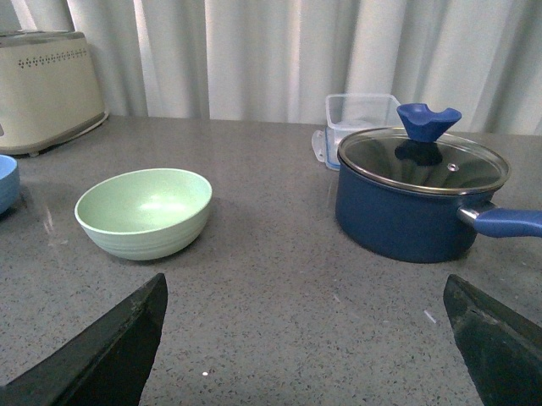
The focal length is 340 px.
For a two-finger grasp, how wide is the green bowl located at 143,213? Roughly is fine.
0.12 metres
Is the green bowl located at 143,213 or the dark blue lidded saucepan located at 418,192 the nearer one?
the dark blue lidded saucepan
